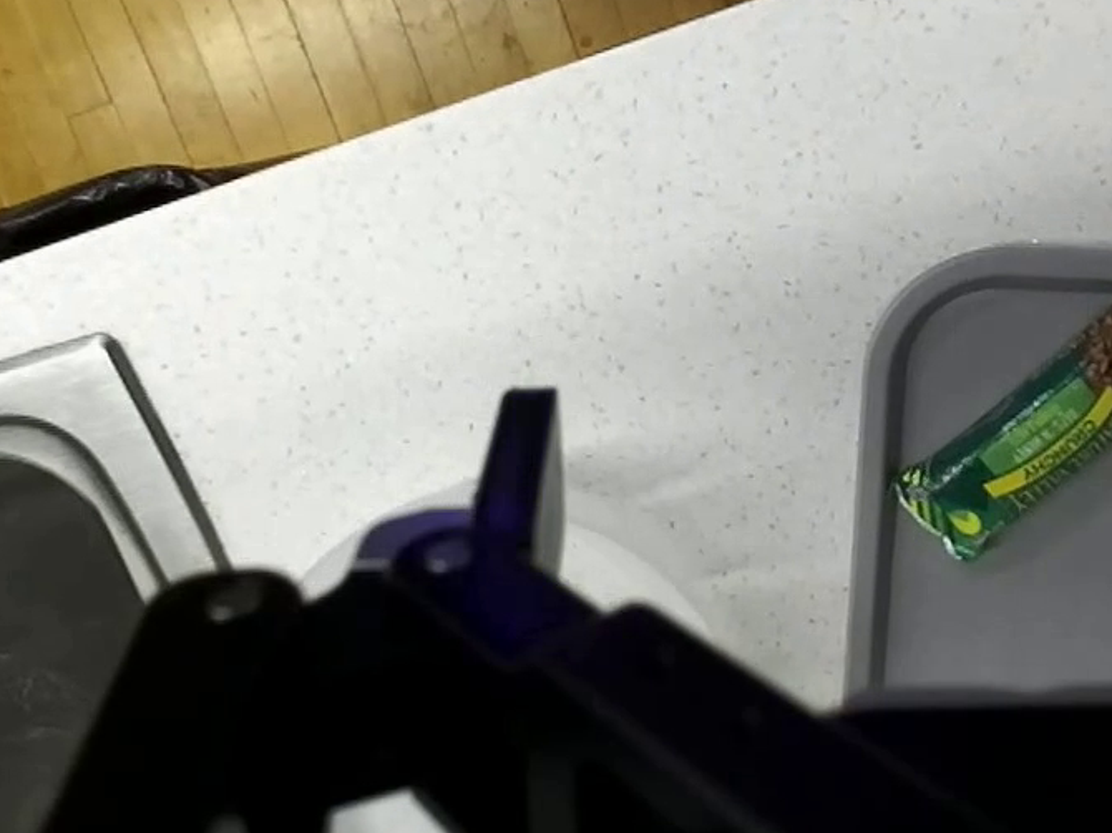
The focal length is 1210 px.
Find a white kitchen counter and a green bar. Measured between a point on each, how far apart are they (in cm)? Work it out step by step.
White kitchen counter: pixel (666, 206), depth ≈ 51.7 cm
Green bar: pixel (1048, 428), depth ≈ 50.1 cm
Gap across the image ≈ 18.3 cm
Depth gap = 51.7 − 50.1 = 1.6 cm
Straight-line distance = √(gap across the image² + depth gap²) = √(18.3² + 1.6²) = 18.4 cm
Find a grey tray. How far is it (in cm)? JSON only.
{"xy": [1013, 624], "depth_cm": 55.2}
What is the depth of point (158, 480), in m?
0.558
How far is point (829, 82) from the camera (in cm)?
50.1
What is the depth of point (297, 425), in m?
0.549
